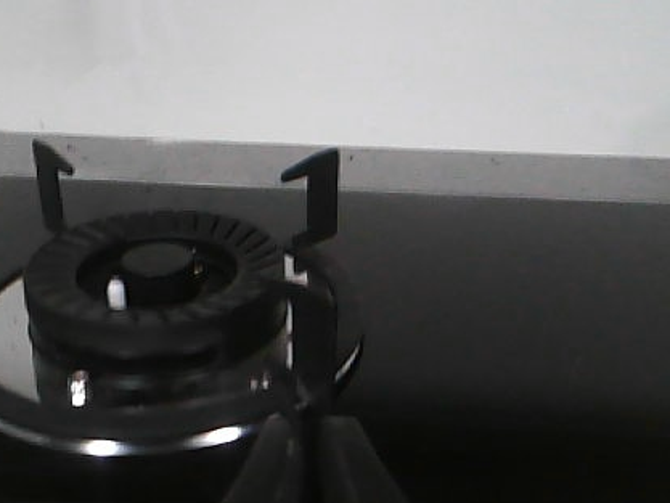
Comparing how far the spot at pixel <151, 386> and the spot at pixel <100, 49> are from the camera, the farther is the spot at pixel <100, 49>.
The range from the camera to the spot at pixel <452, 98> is 568 millimeters.
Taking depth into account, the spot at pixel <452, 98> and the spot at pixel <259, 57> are 140 millimeters apart.
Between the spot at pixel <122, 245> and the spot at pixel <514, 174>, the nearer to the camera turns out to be the spot at pixel <122, 245>.
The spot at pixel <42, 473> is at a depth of 268 millimeters.
